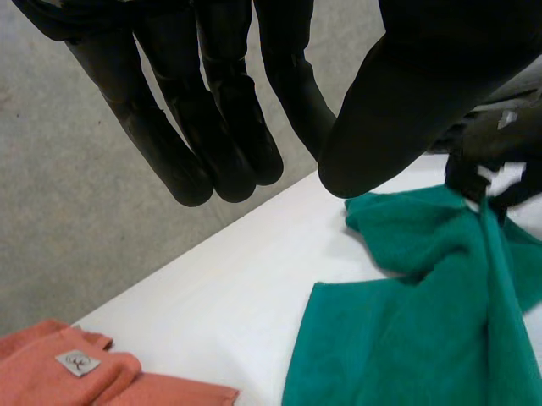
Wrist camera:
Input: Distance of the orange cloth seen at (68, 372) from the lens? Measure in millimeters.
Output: Approximately 415 millimeters.
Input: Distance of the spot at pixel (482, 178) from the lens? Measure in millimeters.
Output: Approximately 393 millimeters.
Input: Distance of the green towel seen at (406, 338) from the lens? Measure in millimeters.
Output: Approximately 325 millimeters.
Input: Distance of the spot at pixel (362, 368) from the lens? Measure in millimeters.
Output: Approximately 323 millimeters.
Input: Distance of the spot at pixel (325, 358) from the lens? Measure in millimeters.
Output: Approximately 349 millimeters.
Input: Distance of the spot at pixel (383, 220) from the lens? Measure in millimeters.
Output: Approximately 505 millimeters.
